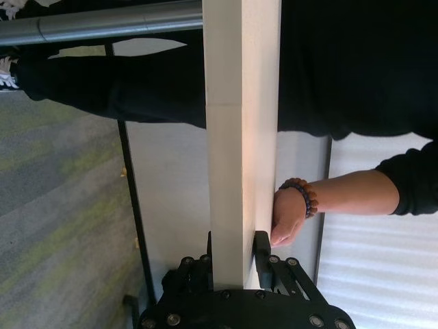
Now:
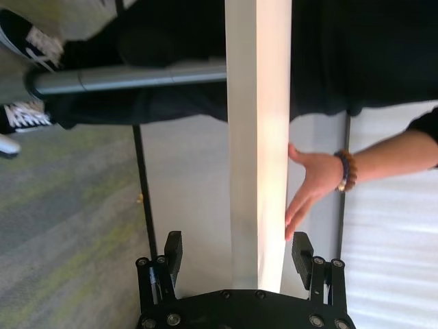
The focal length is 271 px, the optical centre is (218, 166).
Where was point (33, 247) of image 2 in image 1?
[10, 221]
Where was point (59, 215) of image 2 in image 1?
[38, 189]
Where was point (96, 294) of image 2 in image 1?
[81, 268]
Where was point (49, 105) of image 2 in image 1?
[15, 68]
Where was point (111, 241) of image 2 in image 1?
[94, 216]
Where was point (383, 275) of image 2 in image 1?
[363, 243]
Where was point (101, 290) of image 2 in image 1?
[86, 264]
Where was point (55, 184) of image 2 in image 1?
[31, 156]
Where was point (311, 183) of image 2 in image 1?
moved
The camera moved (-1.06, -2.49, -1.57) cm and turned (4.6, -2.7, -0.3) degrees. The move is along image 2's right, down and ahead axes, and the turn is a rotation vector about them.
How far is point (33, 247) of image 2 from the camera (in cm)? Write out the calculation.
In image 1: (10, 221)
Lens distortion: small
With the camera's turn undone = (10, 221) rotated by (-4.6, 2.7, 0.3) degrees = (26, 241)
Parallax in x = 26 - 33 = -7 px, too small to triangulate
Estimated depth ≈ 85.6 cm
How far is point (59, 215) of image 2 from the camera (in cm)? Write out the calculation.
In image 1: (38, 189)
Lens distortion: small
With the camera's turn undone = (38, 189) rotated by (-4.6, 2.7, 0.3) degrees = (54, 209)
Parallax in y = 209 - 215 = -6 px, too small to triangulate
Estimated depth ≈ 94.8 cm
